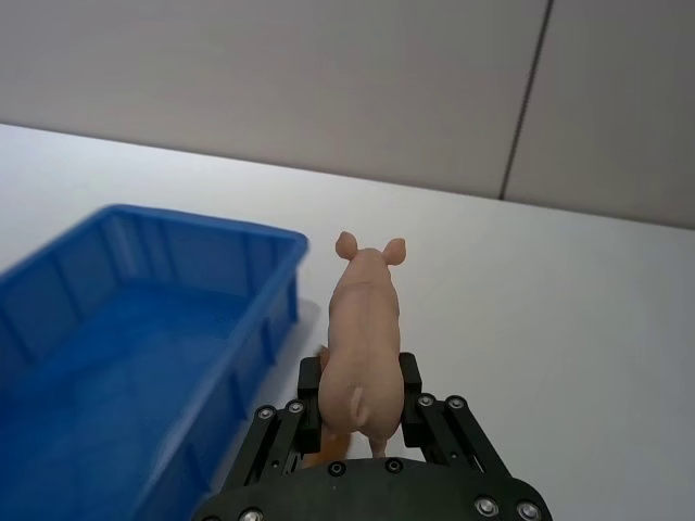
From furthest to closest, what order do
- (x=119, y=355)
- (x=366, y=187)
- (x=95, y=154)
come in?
(x=95, y=154)
(x=366, y=187)
(x=119, y=355)

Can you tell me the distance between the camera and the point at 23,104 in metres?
0.676

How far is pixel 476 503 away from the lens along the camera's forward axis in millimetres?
99

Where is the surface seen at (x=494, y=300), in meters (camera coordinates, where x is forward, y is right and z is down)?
(0.379, 0.132, 0.035)

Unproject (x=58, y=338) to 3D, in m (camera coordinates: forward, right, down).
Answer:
(0.312, -0.212, 0.057)

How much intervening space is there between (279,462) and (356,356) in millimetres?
46

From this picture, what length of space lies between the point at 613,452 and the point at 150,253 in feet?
1.215

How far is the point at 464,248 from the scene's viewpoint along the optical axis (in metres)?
0.443

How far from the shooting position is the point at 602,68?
424 millimetres

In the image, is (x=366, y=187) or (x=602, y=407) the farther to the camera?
(x=366, y=187)

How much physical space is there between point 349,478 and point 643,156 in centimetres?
50.0

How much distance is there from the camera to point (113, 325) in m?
0.335

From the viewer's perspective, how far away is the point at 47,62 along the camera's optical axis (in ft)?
2.028

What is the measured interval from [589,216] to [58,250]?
0.527 meters

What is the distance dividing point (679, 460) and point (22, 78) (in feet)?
2.938

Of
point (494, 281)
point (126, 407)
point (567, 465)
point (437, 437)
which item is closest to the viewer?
point (437, 437)

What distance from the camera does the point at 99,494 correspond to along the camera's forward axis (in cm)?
23.5

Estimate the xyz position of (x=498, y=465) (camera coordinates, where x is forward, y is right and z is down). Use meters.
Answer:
(0.123, 0.044, 0.059)

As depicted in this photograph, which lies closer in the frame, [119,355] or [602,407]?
[602,407]

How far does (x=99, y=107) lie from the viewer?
63.8 centimetres

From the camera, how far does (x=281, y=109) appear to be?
0.556 m

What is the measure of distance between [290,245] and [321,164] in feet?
0.952

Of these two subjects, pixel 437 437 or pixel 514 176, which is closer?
pixel 437 437
